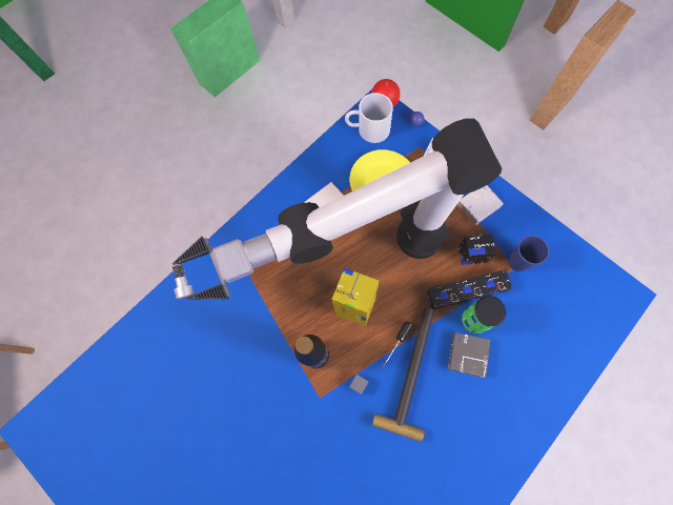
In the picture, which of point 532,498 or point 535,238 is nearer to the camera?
point 535,238

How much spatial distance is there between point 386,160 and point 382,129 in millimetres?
78

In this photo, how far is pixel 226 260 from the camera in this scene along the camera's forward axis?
2.614 feet

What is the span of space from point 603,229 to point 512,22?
118.8 centimetres

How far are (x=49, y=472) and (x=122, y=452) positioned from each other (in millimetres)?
149

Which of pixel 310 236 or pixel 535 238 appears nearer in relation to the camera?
pixel 310 236

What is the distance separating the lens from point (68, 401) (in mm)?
971

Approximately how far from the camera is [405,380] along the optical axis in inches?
36.50

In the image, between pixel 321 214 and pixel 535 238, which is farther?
pixel 535 238

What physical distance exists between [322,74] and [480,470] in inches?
83.43

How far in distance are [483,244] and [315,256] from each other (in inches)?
15.48

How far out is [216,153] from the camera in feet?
7.35

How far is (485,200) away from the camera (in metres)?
1.04

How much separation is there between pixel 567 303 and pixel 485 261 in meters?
0.22

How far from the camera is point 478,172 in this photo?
649mm

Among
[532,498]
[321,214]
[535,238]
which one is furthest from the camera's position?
[532,498]

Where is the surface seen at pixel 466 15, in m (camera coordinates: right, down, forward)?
(0.739, -1.342, 2.344)

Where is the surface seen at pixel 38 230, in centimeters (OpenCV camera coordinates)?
(-144.0, -10.5, 215.1)

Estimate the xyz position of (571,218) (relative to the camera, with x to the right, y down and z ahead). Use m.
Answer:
(1.177, -0.171, 2.035)

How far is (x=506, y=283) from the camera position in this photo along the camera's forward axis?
3.163ft

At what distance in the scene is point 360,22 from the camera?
247.0 centimetres

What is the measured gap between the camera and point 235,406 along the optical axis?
0.95 m

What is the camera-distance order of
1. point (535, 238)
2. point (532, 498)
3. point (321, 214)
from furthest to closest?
point (532, 498) → point (535, 238) → point (321, 214)
